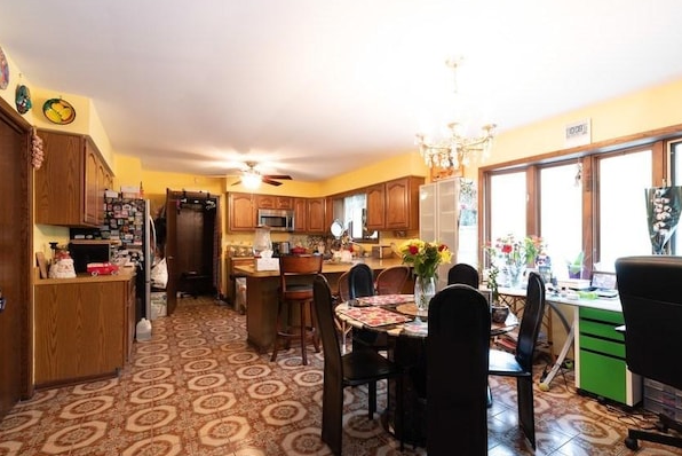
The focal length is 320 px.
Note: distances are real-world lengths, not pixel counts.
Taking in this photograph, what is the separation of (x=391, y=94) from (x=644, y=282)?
2.24m

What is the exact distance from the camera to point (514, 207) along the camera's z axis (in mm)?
3999

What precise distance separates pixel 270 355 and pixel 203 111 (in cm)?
261

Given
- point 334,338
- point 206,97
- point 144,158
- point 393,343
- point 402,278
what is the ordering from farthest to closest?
point 144,158, point 402,278, point 206,97, point 393,343, point 334,338

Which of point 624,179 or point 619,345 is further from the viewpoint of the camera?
point 624,179

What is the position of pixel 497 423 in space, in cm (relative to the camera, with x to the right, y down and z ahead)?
(106, 133, 218)

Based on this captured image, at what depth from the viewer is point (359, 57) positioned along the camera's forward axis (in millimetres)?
2321

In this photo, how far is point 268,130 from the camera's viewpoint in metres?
3.85

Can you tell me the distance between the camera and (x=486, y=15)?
187 centimetres

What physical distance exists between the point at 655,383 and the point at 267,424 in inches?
108

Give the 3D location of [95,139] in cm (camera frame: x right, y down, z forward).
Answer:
(-245, -88, 325)

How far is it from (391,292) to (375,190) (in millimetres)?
2250

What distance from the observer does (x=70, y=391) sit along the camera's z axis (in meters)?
2.61

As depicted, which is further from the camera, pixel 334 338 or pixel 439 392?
pixel 334 338

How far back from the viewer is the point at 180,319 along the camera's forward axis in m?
4.92

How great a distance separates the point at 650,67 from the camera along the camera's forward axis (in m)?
2.41

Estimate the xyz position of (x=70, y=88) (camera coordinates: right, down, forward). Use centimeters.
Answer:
(-232, -119, 280)

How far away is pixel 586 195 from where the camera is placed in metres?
3.30

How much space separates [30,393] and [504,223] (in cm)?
493

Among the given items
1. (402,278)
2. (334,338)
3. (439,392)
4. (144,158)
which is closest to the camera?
(439,392)

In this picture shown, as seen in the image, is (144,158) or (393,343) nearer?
(393,343)

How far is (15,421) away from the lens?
2.20 m

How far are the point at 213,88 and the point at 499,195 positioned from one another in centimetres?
349
